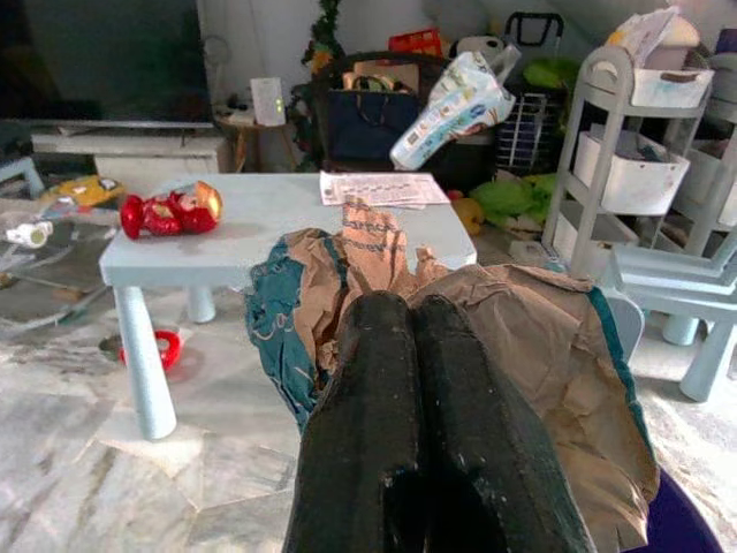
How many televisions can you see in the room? Just one
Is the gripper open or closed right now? The gripper looks closed, with its two dark fingers side by side.
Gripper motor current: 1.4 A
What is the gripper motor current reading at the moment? The gripper motor current is 1.4 A.
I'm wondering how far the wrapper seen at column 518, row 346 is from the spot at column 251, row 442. Roughly 106.9 cm.
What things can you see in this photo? I can see a pale table, a shiny red object, a printed sheet of paper, crumpled brown paper, a blue and white plastic package, a television, a shelf with white bins and a dark two-fingered gripper.
